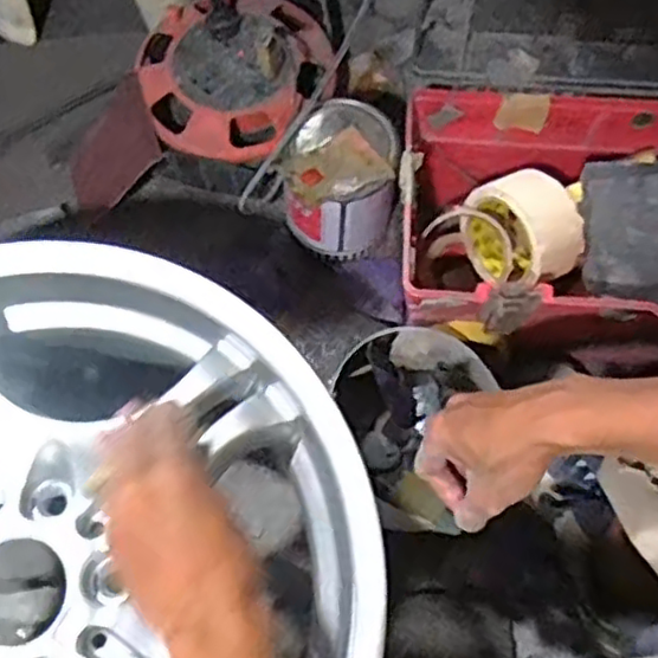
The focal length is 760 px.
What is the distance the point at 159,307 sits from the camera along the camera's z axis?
540mm

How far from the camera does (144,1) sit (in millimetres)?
784

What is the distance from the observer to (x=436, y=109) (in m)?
0.66

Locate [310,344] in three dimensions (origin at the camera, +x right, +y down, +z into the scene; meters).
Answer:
(-0.018, 0.016, 0.744)

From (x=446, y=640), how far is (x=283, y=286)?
35.7 centimetres

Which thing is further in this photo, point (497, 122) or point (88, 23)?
point (88, 23)

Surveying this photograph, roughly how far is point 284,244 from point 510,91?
0.845ft

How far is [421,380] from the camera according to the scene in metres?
0.69

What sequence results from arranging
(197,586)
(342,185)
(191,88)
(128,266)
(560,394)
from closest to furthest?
(197,586)
(560,394)
(128,266)
(342,185)
(191,88)

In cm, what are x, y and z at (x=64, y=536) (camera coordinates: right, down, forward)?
(-17.4, 13.6, 49.5)

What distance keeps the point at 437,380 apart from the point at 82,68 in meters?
0.51

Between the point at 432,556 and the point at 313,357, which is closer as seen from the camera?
the point at 432,556

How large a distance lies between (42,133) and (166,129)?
17.0 cm

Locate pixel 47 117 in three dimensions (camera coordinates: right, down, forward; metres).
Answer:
(-0.301, -0.226, 0.807)

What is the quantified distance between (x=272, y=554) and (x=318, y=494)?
0.561ft

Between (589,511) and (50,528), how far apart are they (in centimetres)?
39.3

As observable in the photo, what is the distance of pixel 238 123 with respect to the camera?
0.72 meters

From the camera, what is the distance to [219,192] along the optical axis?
0.75 m

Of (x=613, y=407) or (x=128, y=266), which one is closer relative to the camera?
(x=613, y=407)

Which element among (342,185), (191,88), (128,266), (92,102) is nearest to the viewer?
(128,266)

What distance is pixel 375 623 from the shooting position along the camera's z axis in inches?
17.59

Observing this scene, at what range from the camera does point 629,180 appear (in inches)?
24.41

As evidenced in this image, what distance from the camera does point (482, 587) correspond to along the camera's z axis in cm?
65.5
